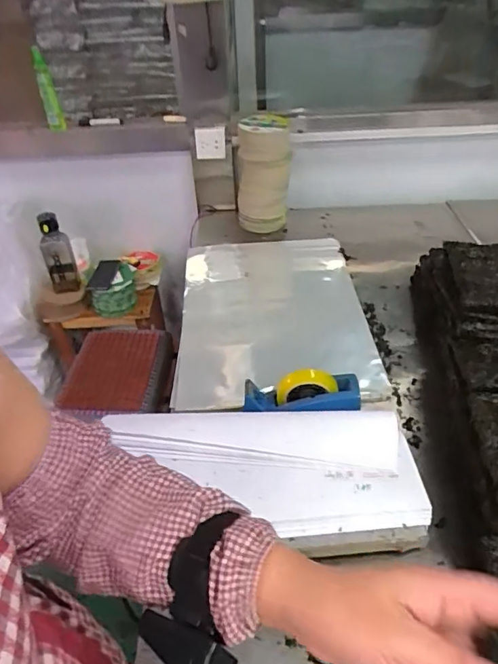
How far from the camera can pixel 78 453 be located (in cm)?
36.3

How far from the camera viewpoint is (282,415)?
80.8 centimetres

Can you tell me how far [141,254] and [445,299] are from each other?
41.81 inches

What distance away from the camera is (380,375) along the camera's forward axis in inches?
37.94

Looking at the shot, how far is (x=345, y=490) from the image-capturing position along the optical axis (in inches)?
28.57

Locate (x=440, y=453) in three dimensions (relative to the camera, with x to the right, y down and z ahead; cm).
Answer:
(33.1, 20.9, 84.2)

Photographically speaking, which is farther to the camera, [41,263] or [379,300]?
[41,263]

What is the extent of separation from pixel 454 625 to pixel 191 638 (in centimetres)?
16.5

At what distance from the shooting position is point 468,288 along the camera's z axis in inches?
33.21

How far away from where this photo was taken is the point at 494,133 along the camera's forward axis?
4.988 ft

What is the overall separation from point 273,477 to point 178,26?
3.766 ft

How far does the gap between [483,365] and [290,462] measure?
0.36 meters

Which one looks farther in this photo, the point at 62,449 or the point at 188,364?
the point at 188,364

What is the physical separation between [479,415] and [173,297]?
123.6cm

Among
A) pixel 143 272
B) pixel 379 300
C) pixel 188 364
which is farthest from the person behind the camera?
pixel 143 272

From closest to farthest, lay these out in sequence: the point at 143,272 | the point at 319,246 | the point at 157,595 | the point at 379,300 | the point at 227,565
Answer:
the point at 227,565
the point at 157,595
the point at 379,300
the point at 319,246
the point at 143,272

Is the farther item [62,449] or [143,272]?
[143,272]

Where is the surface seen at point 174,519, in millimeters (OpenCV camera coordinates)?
(-53, 133, 346)

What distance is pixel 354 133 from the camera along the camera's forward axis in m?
1.45

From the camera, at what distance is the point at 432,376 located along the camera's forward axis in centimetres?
95.6

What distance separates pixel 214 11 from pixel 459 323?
3.084ft

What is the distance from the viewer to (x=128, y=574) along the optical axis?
34.1 cm

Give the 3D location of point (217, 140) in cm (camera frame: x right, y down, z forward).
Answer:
(-9.1, -55.0, 140.4)
